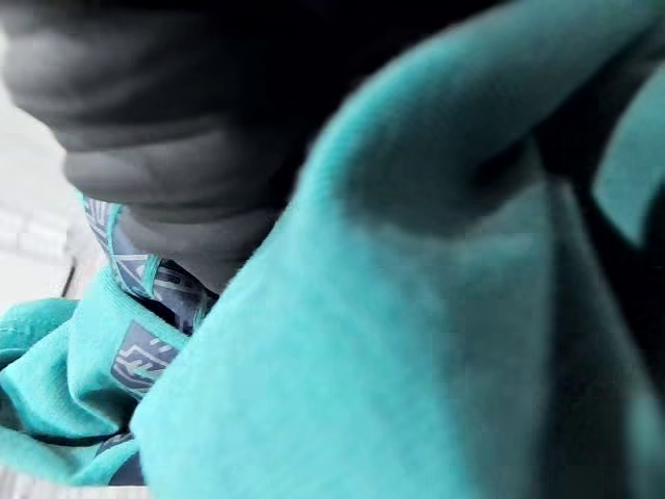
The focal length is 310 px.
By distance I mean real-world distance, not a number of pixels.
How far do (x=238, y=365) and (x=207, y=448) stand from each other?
0.043 feet

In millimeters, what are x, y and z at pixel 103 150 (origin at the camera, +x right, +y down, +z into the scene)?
(-43, -22, 60)

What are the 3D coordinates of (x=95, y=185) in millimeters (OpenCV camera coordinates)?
(-47, -16, 64)

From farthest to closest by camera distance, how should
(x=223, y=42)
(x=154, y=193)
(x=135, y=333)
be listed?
1. (x=135, y=333)
2. (x=154, y=193)
3. (x=223, y=42)

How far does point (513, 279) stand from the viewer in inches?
1.94

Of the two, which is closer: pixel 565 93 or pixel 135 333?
pixel 565 93

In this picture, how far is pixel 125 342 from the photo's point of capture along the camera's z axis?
8.3 centimetres

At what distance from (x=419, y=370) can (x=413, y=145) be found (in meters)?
0.04

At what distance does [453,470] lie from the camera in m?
0.04

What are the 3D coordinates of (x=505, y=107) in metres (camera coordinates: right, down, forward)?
(0.031, -0.026, 0.053)

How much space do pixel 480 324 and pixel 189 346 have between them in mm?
51

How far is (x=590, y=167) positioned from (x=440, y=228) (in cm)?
3.4

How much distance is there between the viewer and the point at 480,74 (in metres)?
0.05

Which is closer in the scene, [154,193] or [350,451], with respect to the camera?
[350,451]

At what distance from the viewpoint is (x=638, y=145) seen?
5.3 cm

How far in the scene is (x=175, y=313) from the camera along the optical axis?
0.08 meters

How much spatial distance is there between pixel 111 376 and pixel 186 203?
0.06m

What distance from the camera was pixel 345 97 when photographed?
0.202ft

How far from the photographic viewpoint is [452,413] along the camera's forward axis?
4.2cm

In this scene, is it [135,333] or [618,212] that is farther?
[135,333]

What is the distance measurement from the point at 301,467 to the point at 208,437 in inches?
0.64

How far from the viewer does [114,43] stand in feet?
0.17

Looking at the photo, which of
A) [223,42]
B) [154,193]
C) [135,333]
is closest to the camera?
[223,42]
